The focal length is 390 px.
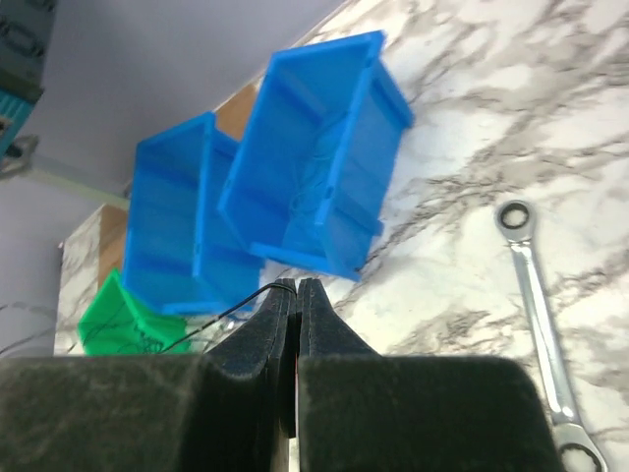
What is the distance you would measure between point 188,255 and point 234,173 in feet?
0.652

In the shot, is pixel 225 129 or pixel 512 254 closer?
pixel 512 254

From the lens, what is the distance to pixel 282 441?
7.1 cm

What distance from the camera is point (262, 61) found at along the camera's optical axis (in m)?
0.659

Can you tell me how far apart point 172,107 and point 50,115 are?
0.658 ft

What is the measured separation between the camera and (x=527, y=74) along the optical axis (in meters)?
0.395

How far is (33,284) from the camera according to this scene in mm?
871

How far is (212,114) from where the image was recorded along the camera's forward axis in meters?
0.467

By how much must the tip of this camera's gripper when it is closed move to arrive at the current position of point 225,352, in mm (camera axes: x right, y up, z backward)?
(-13, -4, 70)

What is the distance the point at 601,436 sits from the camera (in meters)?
0.281

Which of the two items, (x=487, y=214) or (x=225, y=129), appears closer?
(x=487, y=214)

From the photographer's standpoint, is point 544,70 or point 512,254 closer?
point 512,254

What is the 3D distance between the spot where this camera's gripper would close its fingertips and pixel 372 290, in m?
0.283

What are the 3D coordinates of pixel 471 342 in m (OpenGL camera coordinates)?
(0.141, -0.095, -0.350)

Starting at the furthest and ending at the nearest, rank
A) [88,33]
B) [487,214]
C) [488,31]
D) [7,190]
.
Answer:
1. [7,190]
2. [88,33]
3. [488,31]
4. [487,214]

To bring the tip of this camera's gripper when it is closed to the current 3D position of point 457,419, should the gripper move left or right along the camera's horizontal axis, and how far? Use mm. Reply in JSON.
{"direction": "right", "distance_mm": 17}

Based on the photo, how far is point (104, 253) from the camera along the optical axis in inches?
29.73

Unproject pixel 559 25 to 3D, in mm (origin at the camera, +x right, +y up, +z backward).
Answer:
(249, 218, -391)

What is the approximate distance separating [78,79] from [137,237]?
30.6 cm

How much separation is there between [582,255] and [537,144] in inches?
4.56

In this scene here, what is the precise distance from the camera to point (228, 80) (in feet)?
2.210

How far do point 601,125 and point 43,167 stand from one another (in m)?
0.664

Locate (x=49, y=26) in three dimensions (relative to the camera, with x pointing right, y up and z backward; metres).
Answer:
(-0.274, 0.217, -0.391)

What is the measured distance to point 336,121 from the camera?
0.520 metres

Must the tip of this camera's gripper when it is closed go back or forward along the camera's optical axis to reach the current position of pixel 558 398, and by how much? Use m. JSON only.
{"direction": "forward", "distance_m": 0.148}

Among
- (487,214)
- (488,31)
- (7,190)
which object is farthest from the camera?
(7,190)

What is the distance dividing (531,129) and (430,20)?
21.3 cm
